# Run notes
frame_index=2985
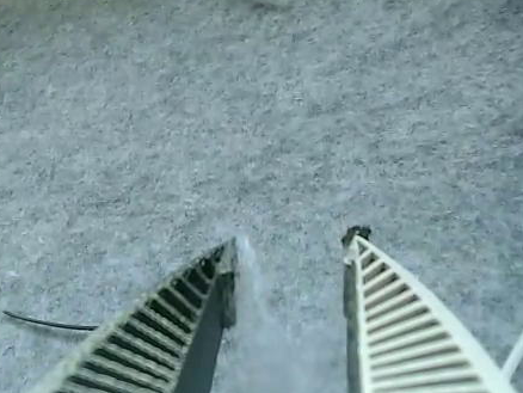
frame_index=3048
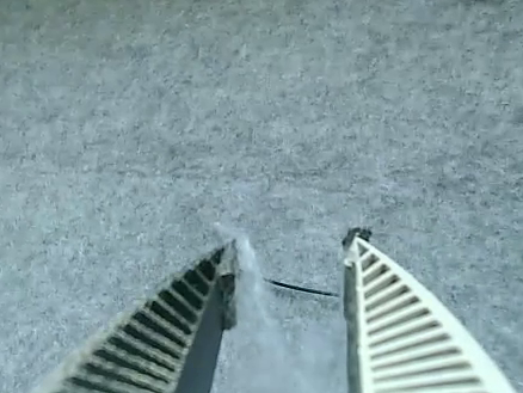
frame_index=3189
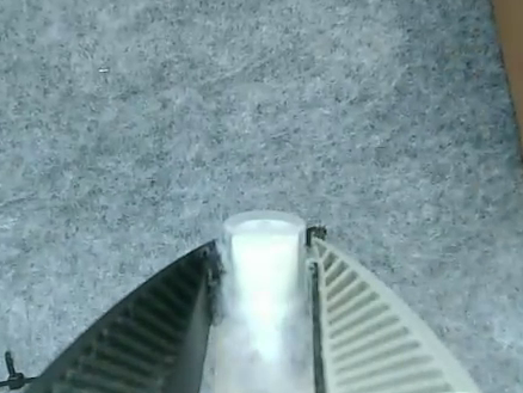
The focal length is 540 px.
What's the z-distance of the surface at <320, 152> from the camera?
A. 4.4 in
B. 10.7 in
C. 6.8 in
C
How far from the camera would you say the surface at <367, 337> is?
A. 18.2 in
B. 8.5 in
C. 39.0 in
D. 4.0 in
D
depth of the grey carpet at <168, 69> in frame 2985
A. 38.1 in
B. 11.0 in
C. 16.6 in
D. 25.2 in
B
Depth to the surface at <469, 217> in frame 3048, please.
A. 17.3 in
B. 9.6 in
B
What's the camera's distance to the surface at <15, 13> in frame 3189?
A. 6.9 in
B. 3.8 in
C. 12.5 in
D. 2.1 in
A
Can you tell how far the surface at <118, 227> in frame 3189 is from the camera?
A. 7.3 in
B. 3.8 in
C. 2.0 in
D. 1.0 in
A
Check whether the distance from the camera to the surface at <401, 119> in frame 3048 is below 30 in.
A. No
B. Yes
B
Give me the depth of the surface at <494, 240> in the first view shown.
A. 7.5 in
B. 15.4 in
A
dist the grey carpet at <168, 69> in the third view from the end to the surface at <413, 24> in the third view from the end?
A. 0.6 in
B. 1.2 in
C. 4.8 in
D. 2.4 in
C
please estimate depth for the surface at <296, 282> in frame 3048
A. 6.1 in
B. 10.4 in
B
